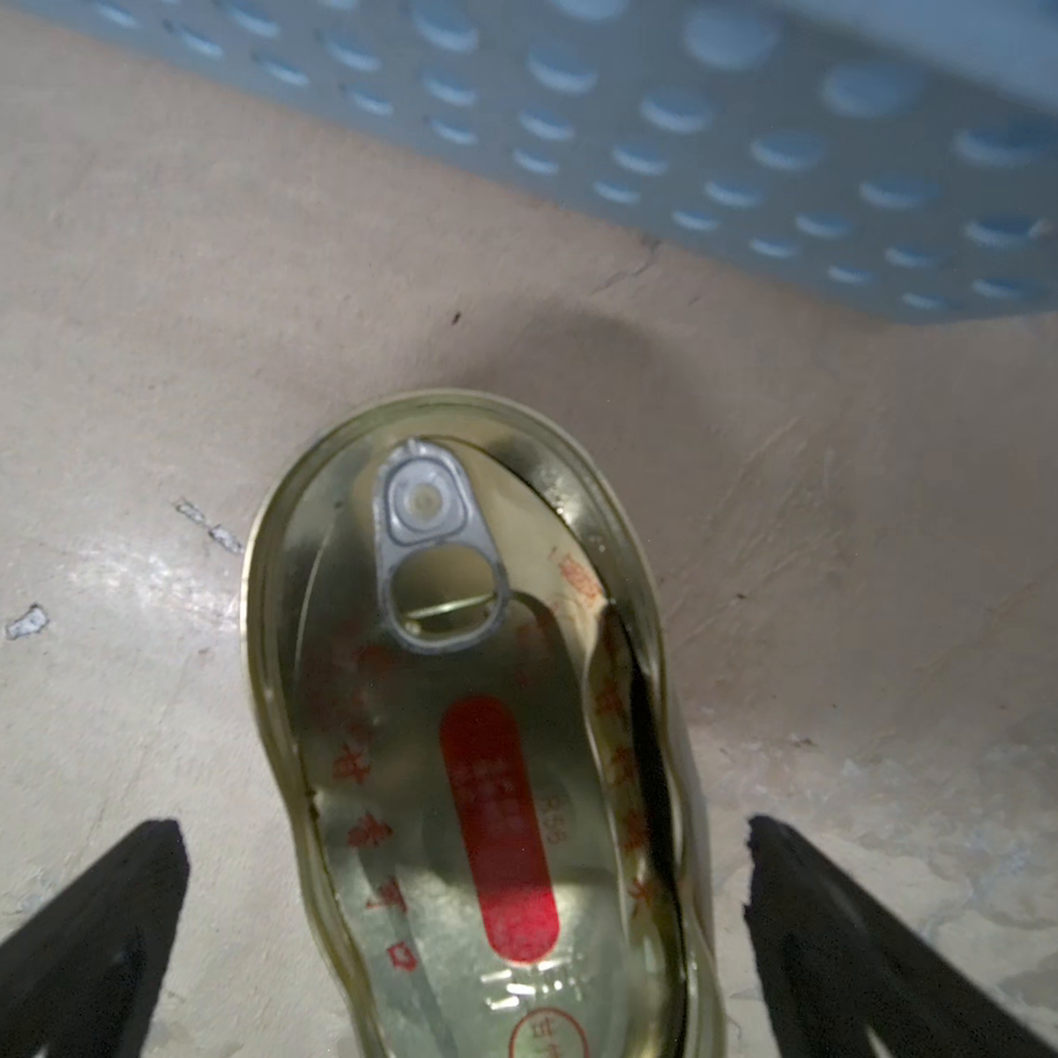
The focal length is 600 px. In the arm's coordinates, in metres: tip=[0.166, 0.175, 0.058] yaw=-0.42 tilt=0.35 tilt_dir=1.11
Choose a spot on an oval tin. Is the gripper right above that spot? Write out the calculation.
Oval tin: at (488, 733)
Where the gripper would land: (465, 828)
Gap right in the picture ≈ 0.003 m
Gap up in the picture ≈ 0.017 m
Picture right, in the arm's axes = (cos(yaw), sin(yaw)) = (cos(-0.42), sin(-0.42)) = (0.913, -0.408)
Picture up, in the arm's axes = (-sin(yaw), cos(yaw)) = (0.408, 0.913)
Move = gap right × picture right + gap up × picture up = 0.003 × (0.913, -0.408) + 0.017 × (0.408, 0.913) = (0.010, 0.014) m
Target = tip + move = (0.166, 0.175) + (0.010, 0.014) = (0.176, 0.189) m
Length of the move = √(0.010² + 0.014²) = 0.017 m
Lined up (within 0.02 m)? 0.017 < 0.02, so yes
